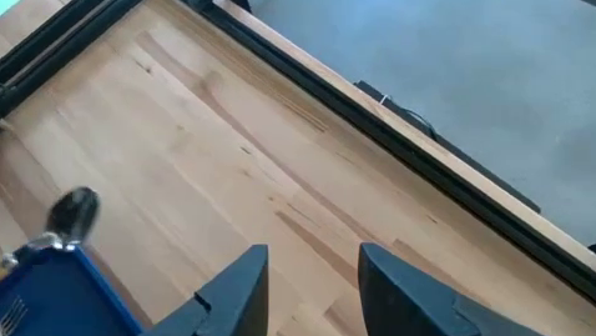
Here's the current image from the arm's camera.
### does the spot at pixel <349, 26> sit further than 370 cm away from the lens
No.

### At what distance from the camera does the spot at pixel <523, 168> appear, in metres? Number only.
1.335

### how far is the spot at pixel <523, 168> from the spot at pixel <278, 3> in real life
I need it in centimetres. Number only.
115.1

